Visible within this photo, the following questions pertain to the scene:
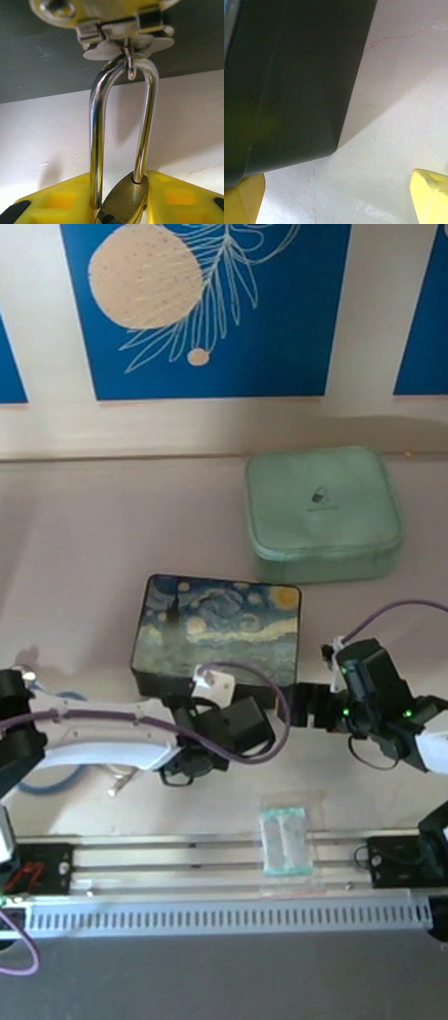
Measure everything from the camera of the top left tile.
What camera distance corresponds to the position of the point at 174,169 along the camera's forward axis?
0.097 m

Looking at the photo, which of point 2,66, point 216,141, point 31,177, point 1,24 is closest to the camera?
point 1,24

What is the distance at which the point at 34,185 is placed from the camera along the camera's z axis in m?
0.113

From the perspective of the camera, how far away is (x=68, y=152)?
10.9 cm

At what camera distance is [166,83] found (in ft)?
0.326

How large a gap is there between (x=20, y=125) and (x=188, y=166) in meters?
0.102

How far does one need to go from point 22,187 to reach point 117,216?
71 mm

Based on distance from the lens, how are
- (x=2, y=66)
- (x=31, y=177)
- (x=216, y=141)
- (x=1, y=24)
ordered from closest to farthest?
1. (x=1, y=24)
2. (x=2, y=66)
3. (x=216, y=141)
4. (x=31, y=177)

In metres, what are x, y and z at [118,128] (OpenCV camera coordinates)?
(0.004, 0.009, 0.104)

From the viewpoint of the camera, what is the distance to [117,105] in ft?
0.342

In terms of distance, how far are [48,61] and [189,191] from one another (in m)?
0.071

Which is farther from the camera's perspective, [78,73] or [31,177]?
[31,177]

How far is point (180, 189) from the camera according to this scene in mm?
70

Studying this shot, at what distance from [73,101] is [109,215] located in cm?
6.4

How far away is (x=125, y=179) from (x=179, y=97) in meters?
0.051

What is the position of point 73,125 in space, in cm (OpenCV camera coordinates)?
(-2.3, 0.8, 10.9)

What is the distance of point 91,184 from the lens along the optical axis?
7.2 cm

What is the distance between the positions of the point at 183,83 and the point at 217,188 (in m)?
0.057

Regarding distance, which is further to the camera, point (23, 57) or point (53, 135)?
point (53, 135)

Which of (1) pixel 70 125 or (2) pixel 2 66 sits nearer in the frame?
(2) pixel 2 66

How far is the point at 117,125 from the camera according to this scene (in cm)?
10.4

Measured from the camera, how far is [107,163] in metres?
0.104

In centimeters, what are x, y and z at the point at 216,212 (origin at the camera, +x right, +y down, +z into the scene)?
(3.2, 3.1, 5.5)
